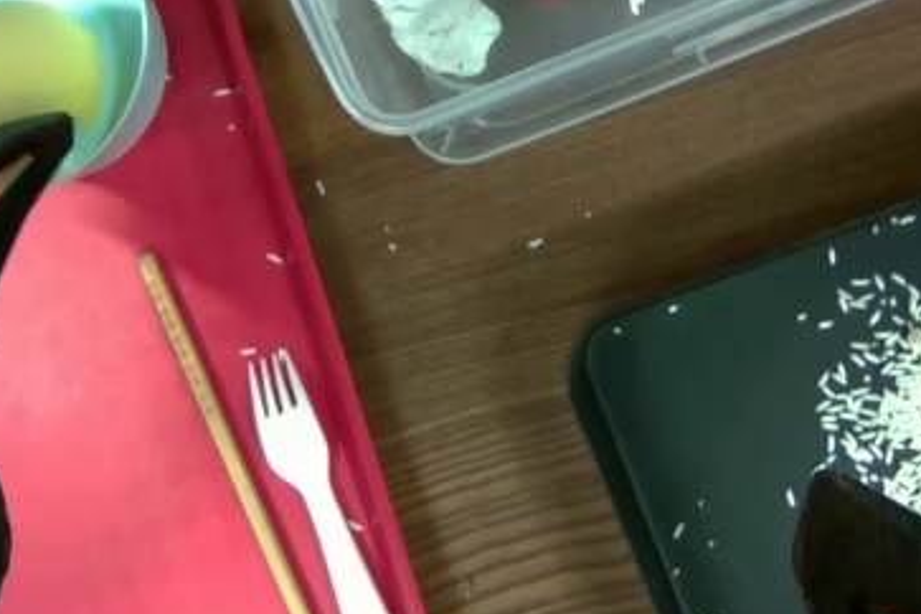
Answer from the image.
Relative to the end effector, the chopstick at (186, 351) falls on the left.
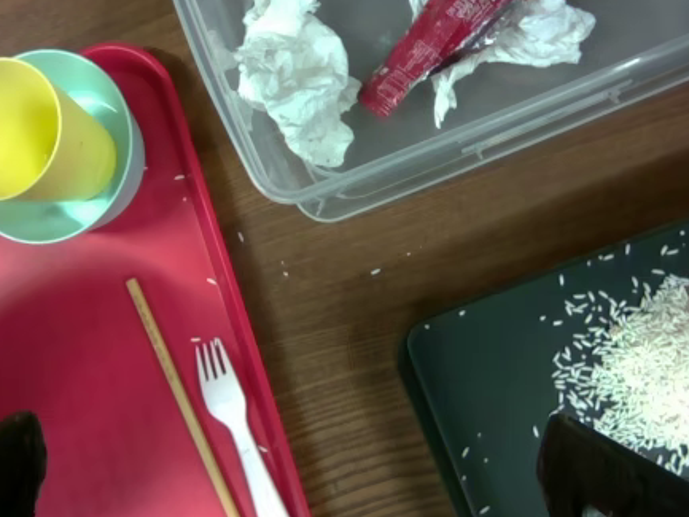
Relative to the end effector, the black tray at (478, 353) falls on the right.
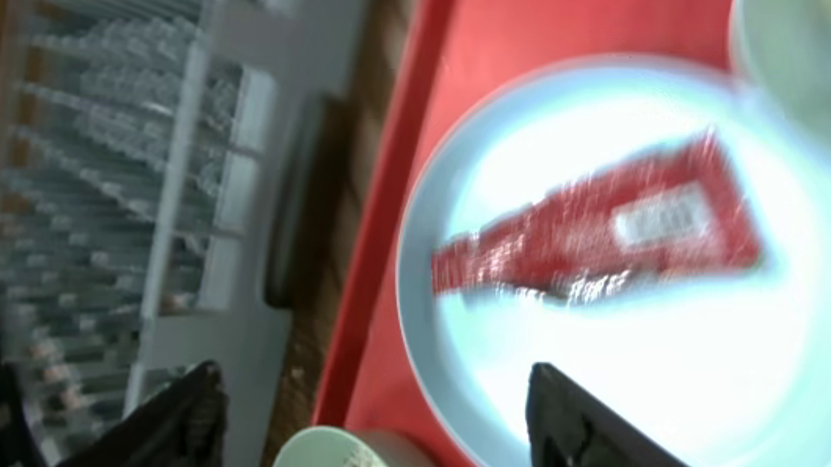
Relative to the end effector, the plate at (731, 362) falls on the right.
